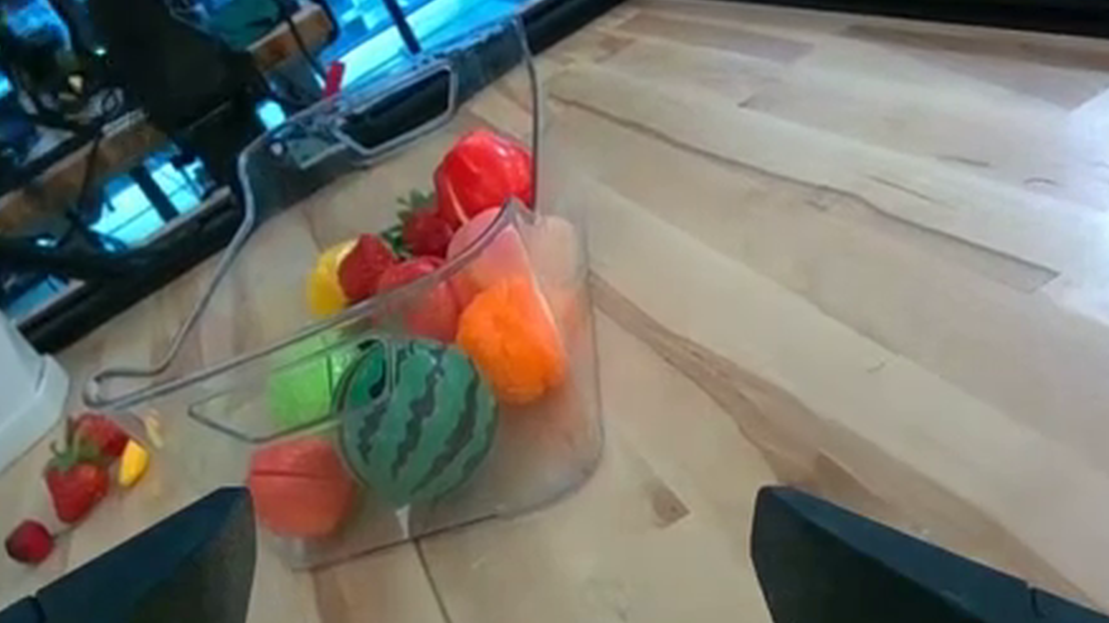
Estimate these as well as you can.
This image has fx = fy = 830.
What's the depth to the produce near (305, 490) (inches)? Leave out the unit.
12.4

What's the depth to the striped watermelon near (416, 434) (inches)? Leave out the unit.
11.3

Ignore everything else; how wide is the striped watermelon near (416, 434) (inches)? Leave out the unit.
2.1

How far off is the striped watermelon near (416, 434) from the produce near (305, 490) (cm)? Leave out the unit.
5.7

